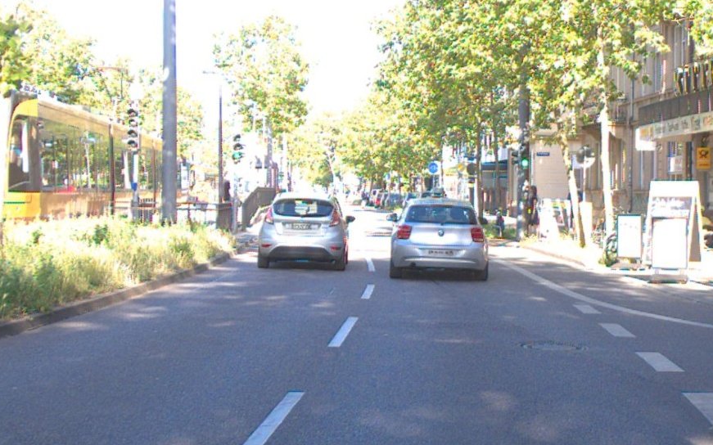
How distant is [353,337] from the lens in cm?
1412

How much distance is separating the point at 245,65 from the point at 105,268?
5359cm

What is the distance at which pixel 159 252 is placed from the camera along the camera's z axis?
22.8 m

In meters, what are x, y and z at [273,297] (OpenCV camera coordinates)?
(-1.20, 1.03, 19.21)

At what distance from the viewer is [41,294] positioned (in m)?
15.0

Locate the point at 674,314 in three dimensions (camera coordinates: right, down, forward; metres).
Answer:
(4.38, 1.21, 17.92)

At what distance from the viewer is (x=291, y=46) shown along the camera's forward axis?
7241 centimetres

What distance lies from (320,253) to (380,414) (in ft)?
51.1

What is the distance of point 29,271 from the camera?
16.0 meters

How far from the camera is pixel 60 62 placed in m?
71.2

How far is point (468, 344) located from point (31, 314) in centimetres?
465

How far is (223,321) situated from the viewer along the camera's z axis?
1553 centimetres

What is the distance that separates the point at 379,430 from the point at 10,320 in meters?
6.06

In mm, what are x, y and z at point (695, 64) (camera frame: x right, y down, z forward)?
(9808, -4365, 37632)

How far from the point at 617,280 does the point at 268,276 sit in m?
6.77

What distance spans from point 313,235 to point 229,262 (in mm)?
3439

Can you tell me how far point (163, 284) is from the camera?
20.1 m

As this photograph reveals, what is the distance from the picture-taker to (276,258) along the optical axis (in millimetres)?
24728
